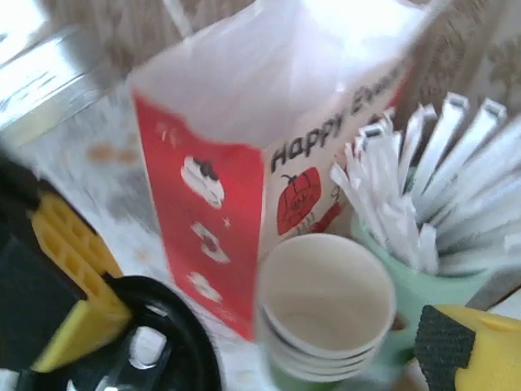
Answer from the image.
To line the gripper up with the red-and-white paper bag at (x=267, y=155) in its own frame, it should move 34 millimetres right and 22 millimetres down.
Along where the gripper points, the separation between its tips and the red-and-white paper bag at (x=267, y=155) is 144 millimetres.
